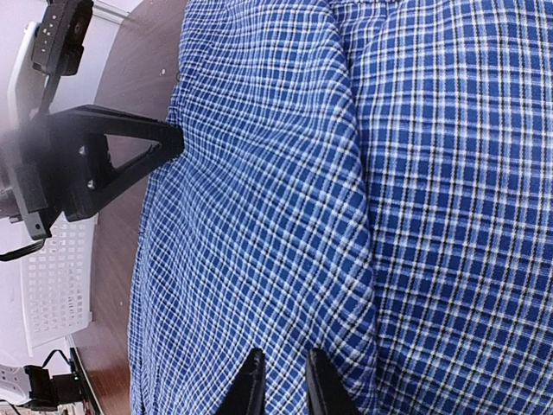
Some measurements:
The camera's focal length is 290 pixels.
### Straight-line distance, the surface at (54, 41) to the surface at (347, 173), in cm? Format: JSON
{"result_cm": 16.9}

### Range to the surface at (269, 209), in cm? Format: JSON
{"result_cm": 11.1}

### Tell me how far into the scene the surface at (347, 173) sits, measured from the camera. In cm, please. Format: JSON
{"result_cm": 9.0}

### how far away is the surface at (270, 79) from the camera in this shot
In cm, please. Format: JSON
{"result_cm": 12.7}

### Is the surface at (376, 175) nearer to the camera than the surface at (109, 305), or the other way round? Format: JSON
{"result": "surface at (376, 175)"}

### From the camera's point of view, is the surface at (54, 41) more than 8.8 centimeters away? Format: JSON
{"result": true}

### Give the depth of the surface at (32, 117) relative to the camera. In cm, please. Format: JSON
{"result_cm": 11.1}

